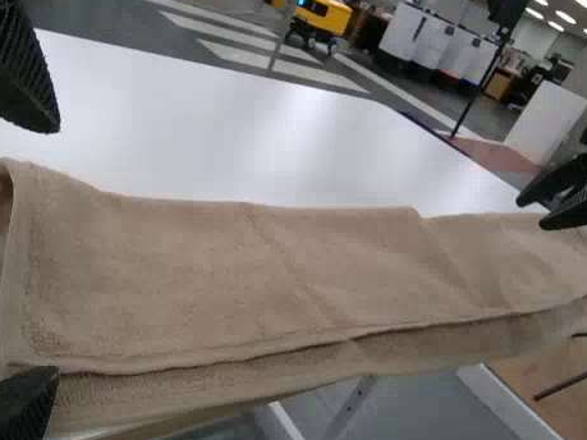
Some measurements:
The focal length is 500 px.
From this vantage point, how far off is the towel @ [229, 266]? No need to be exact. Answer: 33 cm
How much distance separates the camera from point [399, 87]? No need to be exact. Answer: 757 cm
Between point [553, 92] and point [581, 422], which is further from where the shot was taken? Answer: Point [553, 92]
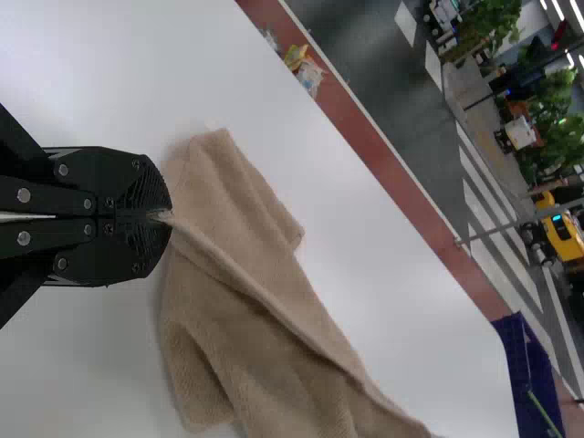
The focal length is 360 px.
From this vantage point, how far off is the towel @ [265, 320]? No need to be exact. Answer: 29 cm
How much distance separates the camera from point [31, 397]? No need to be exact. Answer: 17 cm
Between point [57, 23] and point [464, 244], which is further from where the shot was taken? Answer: Point [464, 244]
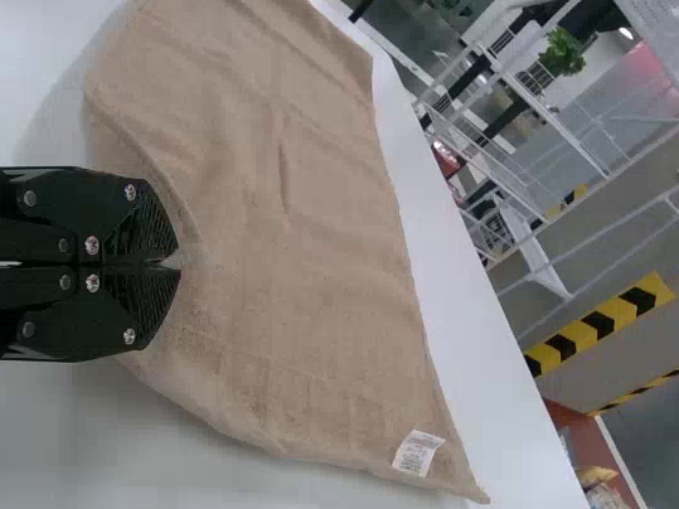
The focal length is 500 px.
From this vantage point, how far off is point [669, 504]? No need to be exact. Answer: 272 cm
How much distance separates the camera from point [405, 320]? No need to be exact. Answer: 41 cm
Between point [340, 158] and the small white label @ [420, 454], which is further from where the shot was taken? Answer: Point [340, 158]
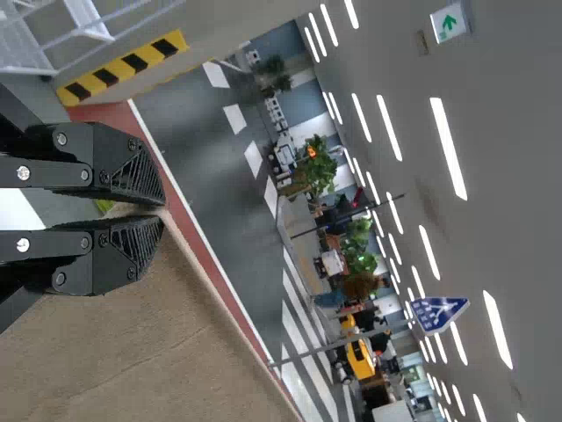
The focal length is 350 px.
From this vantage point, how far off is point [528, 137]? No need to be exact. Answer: 252 cm
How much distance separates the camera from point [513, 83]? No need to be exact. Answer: 244 cm
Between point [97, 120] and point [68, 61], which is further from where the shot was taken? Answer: Point [97, 120]
